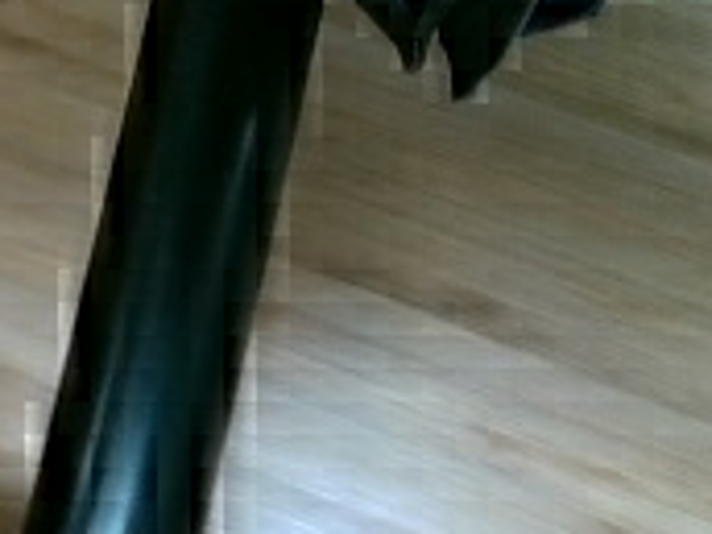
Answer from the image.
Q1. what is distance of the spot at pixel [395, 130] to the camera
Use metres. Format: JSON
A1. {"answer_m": 0.232}

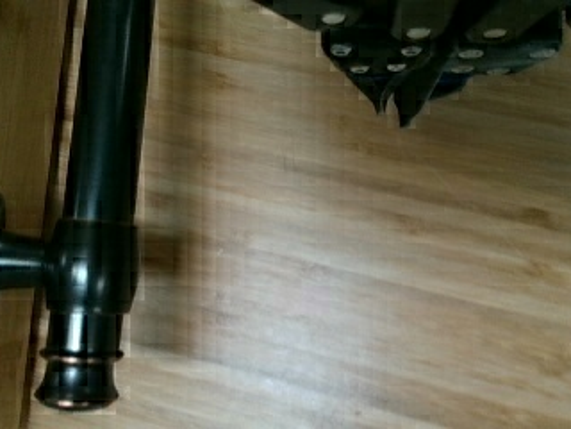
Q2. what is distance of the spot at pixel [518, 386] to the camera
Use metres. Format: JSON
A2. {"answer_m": 0.220}

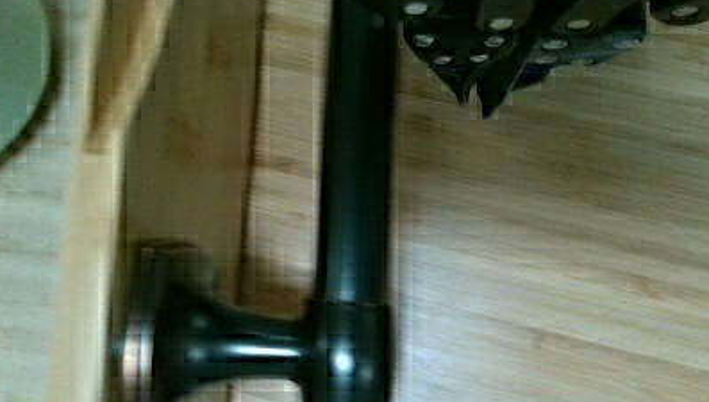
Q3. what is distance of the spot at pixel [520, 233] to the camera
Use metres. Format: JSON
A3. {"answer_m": 0.215}

